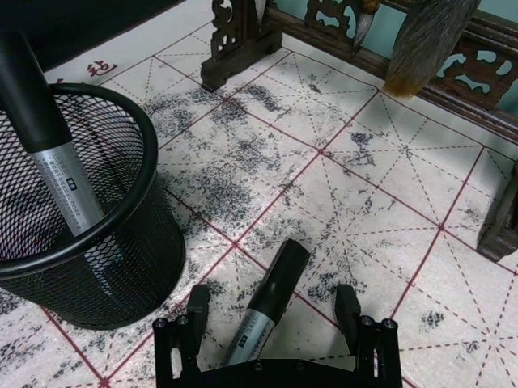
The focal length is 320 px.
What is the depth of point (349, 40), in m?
0.225
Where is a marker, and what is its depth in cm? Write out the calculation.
Pixel: (269, 302)
Endpoints: (251, 300), (281, 315)
Size in the image = sqrt((281 - 251)^2 + (315 - 300)^2) = 34 px
Physical size ≈ 1.8 cm
Distance = focal length * physical size / size in the image = 320 * 1.8 / 34 = 16.9 cm
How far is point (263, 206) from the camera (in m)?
0.221
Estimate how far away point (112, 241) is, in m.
0.113
